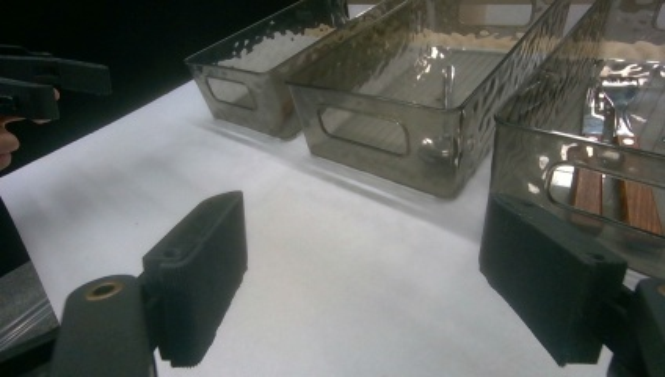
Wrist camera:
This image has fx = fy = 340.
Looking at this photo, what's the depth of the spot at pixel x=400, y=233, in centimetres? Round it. 24 cm
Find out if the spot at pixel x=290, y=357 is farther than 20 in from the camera no
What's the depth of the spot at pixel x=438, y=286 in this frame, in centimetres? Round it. 20 cm
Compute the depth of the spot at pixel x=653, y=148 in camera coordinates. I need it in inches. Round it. 10 in
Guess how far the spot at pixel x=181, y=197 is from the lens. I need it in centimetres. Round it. 33 cm
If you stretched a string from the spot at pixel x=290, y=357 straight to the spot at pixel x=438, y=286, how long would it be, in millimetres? 95 mm
